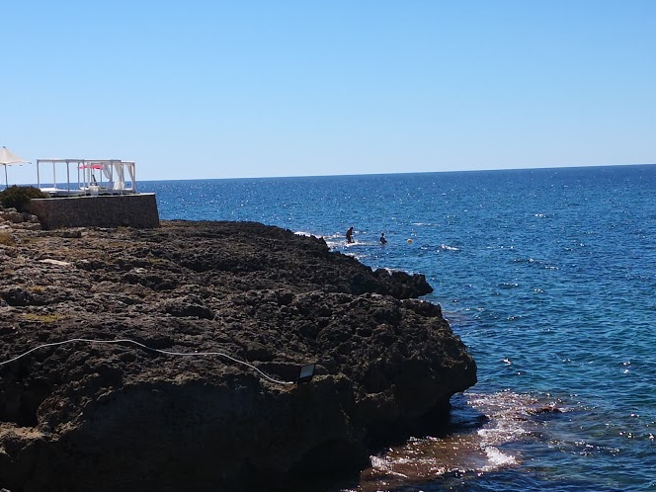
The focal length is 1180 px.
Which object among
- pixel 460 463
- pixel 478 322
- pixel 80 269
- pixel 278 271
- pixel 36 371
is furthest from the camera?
pixel 478 322

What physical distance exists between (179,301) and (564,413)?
9929 millimetres

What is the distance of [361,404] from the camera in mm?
23739

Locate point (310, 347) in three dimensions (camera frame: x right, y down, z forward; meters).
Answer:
(-0.35, 2.08, 24.17)

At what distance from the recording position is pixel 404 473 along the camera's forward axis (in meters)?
22.0

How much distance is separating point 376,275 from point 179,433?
74.8 ft

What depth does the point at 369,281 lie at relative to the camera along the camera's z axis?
3750 cm

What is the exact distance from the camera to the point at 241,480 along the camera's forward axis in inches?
768

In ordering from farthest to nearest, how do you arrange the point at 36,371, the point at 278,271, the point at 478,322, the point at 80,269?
the point at 478,322, the point at 278,271, the point at 80,269, the point at 36,371

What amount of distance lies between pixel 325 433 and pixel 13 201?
2689cm

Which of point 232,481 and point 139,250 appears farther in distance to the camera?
point 139,250

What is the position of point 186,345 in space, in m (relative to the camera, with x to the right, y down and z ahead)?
(-2.47, 1.74, 20.67)

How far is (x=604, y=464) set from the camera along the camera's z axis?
75.7 feet

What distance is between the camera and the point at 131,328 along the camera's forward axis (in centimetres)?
2086

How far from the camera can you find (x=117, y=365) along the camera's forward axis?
18.9 meters

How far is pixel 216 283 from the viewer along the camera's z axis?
93.3ft

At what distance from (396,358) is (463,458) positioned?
119 inches

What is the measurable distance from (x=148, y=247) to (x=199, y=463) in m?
15.5

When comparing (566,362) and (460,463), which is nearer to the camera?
(460,463)

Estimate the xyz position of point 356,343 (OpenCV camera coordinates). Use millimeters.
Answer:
(602, 2083, 25163)

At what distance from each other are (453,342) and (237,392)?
10.2 meters

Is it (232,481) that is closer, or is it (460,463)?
(232,481)

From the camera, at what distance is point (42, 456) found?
57.6 ft
